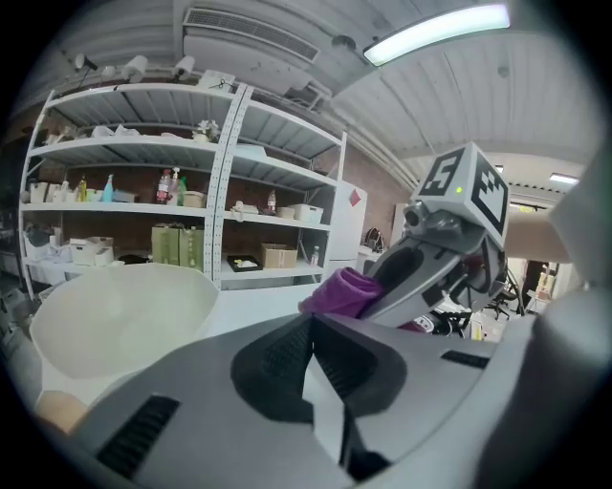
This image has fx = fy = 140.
Prompt: Which one's further back, the surface at [394, 238] or the cloth near [346, 291]? Reply in plain English.
Response: Between the surface at [394, 238] and the cloth near [346, 291], the object deeper in the scene is the surface at [394, 238].

Prompt: I'd like the distance from the camera to the surface at [251, 266]. Reply in plain English.
Response: The photo places the surface at [251, 266] at a depth of 41.1 inches.

Prompt: Of the surface at [360, 227] and the surface at [257, 290], which lies nearer to the camera? Reply in plain English.
Response: Comparing the surface at [360, 227] and the surface at [257, 290], the smaller distance from the camera belongs to the surface at [257, 290].

Prompt: What is the Euclidean distance between the surface at [296, 183] and the surface at [244, 312]? Reply in plain English.
Response: The distance of the surface at [296, 183] from the surface at [244, 312] is about 57.7 inches.

